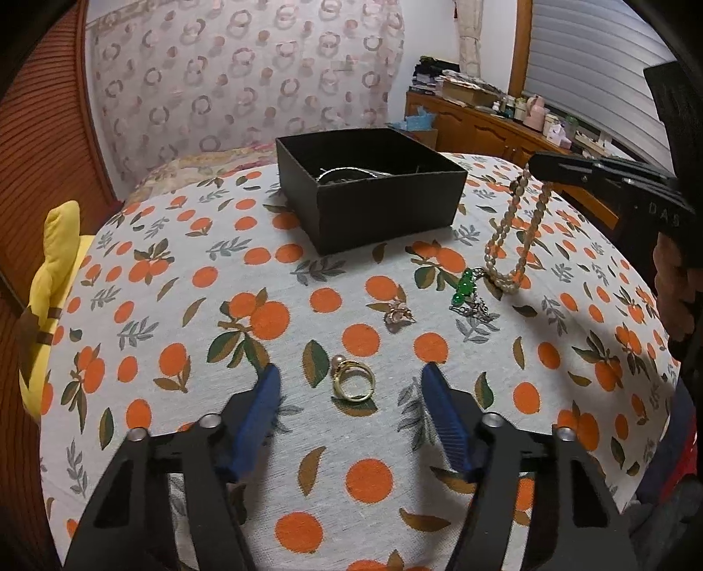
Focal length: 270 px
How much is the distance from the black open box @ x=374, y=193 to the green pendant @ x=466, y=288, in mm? 92 mm
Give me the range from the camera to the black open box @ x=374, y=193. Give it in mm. 170 mm
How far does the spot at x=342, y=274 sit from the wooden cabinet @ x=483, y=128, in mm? 1721 mm
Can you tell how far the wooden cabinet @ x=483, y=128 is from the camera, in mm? 1277 mm
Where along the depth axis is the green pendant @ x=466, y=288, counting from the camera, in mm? 180 mm
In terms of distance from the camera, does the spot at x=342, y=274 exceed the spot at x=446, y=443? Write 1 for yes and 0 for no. 1
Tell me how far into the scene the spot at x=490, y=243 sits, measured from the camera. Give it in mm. 187 mm
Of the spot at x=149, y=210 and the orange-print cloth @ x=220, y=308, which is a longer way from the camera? the spot at x=149, y=210
